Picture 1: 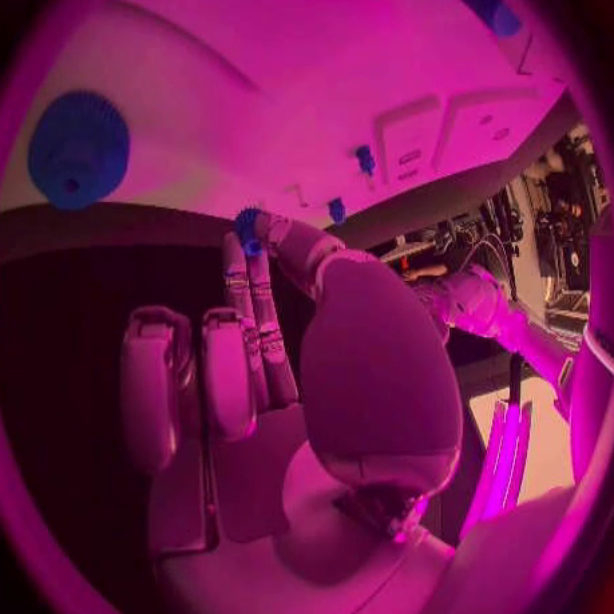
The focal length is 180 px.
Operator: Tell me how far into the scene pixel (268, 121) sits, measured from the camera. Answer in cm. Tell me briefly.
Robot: Looks like 8.7 centimeters.
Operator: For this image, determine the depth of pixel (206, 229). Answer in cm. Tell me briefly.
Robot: Maybe 18.4 centimeters.
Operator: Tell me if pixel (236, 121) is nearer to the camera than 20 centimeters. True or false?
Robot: True
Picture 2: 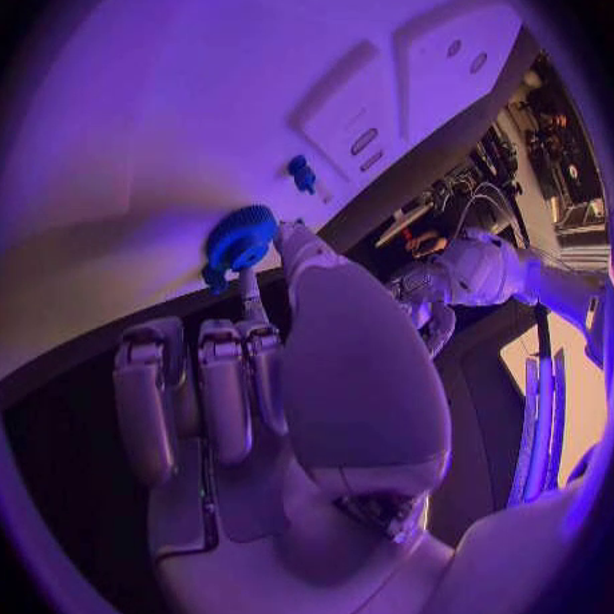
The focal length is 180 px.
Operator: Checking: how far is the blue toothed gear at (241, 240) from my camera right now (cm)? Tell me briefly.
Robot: Close to 12.5 centimeters.
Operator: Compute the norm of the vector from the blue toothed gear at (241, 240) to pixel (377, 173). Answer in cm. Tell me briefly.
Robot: Around 17.0 centimeters, point to point.
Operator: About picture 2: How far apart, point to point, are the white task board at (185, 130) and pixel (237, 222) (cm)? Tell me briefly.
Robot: 6.8 centimeters or so.
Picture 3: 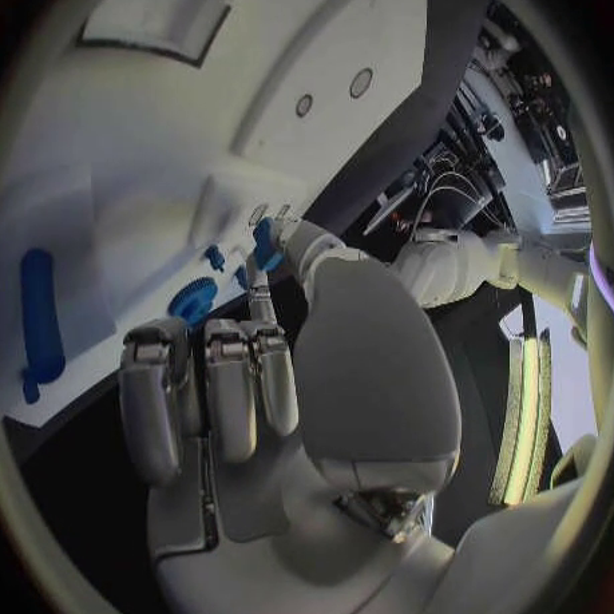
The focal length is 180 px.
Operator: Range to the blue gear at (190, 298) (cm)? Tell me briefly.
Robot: About 16.4 centimeters from the camera.
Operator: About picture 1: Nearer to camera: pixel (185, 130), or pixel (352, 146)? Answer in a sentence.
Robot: The closer one is pixel (185, 130).
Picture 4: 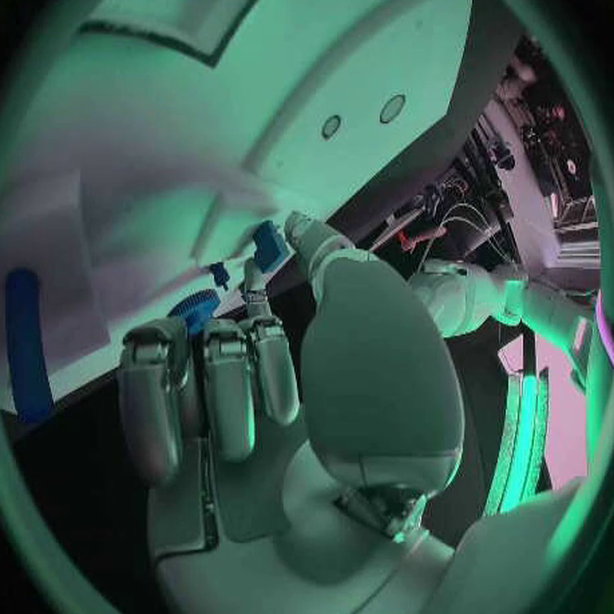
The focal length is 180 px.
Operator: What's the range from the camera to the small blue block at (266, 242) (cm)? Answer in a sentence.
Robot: It's 12.6 centimeters away.
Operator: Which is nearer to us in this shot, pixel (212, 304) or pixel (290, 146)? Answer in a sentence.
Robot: Pixel (290, 146) is closer.
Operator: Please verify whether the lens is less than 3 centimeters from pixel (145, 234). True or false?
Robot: False
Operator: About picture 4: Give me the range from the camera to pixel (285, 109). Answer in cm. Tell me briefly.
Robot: 6.0 centimeters.
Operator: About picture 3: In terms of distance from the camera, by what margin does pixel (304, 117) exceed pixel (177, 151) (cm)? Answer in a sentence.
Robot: My estimate is 3.1 centimeters.
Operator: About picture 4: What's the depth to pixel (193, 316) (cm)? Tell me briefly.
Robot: About 16.4 centimeters from the camera.
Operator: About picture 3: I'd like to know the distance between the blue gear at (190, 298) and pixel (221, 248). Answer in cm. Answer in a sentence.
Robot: I get 5.4 centimeters.
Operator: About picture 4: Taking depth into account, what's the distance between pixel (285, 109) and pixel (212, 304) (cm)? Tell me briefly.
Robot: ~16.2 centimeters
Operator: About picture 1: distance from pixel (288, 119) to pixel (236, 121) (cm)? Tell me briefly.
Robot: Best guess: 3.3 centimeters.
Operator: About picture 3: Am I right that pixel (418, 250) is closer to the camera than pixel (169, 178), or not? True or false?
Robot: False
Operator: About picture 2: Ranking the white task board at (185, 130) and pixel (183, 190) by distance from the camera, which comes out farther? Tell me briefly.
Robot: pixel (183, 190)
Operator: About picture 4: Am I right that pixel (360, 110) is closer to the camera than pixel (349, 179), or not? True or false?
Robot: True
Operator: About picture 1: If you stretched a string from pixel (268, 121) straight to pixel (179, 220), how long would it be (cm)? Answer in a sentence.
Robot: It's about 12.4 centimeters.
